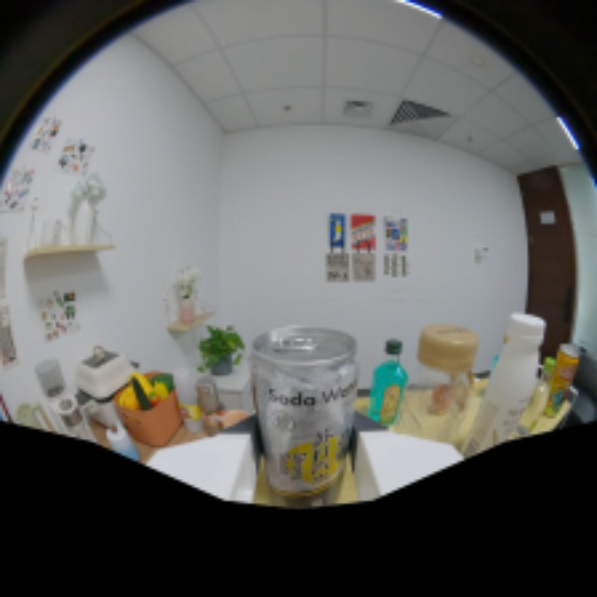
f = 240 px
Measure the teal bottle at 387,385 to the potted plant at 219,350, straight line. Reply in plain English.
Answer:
That's roughly 1.20 m.
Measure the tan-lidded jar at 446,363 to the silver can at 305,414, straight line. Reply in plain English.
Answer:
That's roughly 0.08 m.
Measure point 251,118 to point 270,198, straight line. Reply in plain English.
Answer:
That's roughly 0.79 m.
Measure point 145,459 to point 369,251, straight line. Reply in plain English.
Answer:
That's roughly 1.94 m.
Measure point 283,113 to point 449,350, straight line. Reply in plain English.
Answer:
That's roughly 2.11 m.
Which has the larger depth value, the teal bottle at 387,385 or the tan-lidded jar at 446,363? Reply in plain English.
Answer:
It's the teal bottle.
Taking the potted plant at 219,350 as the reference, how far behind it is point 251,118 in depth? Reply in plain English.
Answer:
0.24 m behind.
